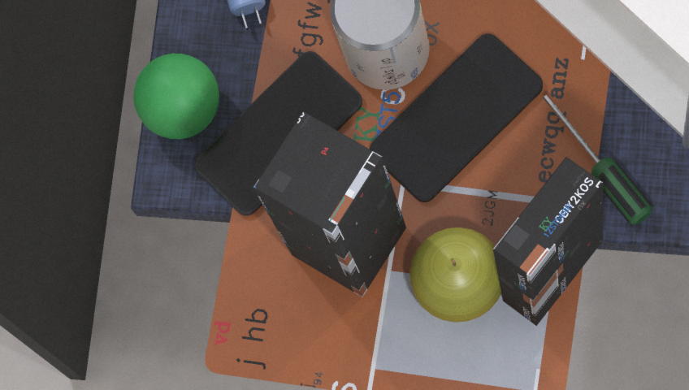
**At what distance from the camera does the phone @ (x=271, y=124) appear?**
1.83 metres

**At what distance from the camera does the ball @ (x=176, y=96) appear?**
1.78 metres

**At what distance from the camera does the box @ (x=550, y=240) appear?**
1.60 metres

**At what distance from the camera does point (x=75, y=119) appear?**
2.57 metres

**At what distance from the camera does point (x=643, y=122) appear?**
1.80 metres

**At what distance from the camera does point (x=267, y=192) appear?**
1.60 metres

